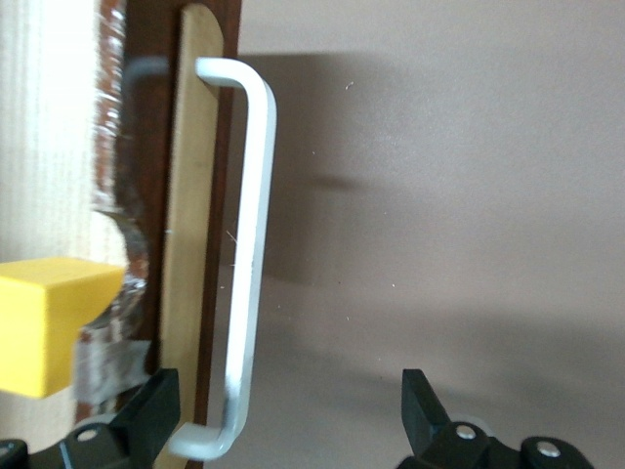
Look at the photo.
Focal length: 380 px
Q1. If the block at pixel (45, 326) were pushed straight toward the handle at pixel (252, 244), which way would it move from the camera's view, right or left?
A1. right

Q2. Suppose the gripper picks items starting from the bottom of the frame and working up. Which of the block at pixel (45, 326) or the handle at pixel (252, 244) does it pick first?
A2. the block

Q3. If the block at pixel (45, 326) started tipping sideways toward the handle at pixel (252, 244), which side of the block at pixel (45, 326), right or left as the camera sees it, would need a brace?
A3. right

